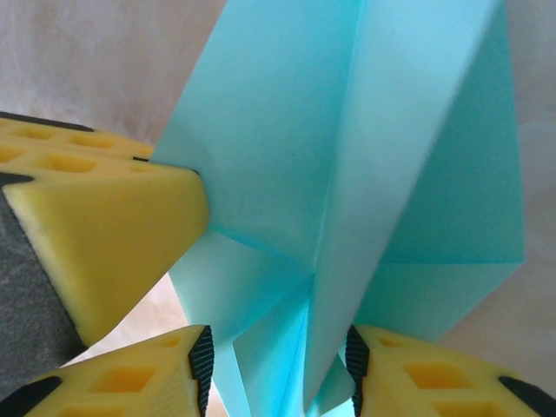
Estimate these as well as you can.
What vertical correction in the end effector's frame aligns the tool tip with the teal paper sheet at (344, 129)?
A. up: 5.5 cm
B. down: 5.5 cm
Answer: A
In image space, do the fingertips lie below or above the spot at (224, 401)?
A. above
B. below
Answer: A
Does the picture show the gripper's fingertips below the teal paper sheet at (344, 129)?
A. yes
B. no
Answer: A
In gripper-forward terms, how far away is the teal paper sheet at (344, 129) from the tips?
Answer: 1.1 cm.
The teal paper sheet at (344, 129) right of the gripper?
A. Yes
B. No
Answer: A
